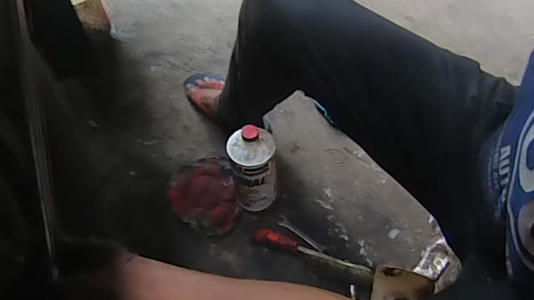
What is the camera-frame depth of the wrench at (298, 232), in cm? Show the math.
Edge pixels: (278, 218), (324, 248)
Actual size parallel to the image plane ≈ 11.1 cm
Size in the image = √((324 - 278)² + (248 - 218)²) = 55 px
Focal length ≈ 400 px
Depth = focal length · actual size / size in the image = 400 · 11.1 / 55 = 80.7 cm
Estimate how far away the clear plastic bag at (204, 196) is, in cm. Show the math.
Edge pixels: (211, 156), (211, 236)
Actual size parallel to the image plane ≈ 16.8 cm
Size in the image = 236 - 156 = 80 px
Depth = focal length · actual size / size in the image = 400 · 16.8 / 80 = 84.0 cm
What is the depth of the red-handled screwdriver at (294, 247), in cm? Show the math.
Edge pixels: (252, 236), (373, 270)
Actual size parallel to the image plane ≈ 24.2 cm
Size in the image = √((373 - 252)² + (270 - 236)²) = 126 px
Depth = focal length · actual size / size in the image = 400 · 24.2 / 126 = 76.8 cm
